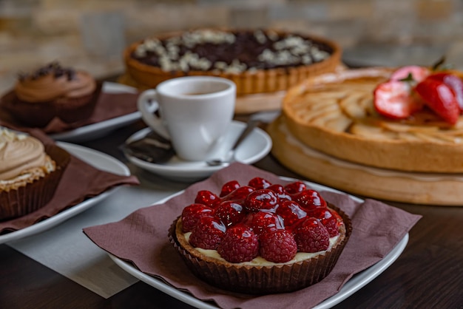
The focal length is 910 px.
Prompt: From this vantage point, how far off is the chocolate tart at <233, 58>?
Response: Estimated at 980 millimeters.

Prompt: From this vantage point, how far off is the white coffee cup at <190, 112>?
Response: Estimated at 748 millimeters.

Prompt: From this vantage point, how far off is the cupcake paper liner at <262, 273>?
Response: Estimated at 557 millimeters.

